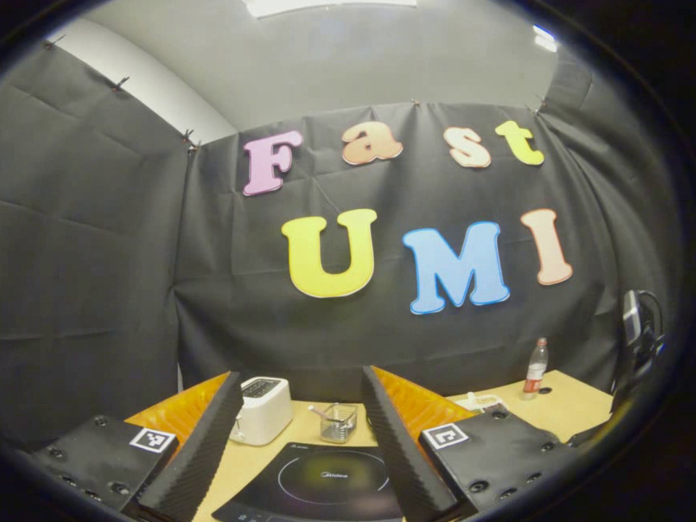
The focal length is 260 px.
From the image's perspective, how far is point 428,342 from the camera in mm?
844

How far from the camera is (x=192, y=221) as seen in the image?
101.7 cm

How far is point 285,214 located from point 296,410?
87.6cm

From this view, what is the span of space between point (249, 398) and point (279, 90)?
119.20 inches

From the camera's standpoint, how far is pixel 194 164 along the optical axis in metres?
1.139

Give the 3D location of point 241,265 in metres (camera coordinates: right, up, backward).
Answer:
(-0.431, -0.022, -0.968)

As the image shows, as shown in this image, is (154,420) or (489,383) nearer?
(154,420)

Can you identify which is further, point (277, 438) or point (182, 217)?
point (182, 217)

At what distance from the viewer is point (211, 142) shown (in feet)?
4.059

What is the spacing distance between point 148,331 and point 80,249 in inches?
17.16

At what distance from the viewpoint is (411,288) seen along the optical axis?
0.892 metres

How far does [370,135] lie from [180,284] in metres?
1.171

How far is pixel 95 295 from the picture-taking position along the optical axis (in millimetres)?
507

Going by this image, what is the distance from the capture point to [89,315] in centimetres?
46.7

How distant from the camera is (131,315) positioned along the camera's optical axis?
639 millimetres

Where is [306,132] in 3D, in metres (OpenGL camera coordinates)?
(-0.181, 0.753, -1.152)

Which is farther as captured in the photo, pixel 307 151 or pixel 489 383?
pixel 307 151

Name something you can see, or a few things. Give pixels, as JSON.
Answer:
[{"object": "cooktop", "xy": [319, 488]}]
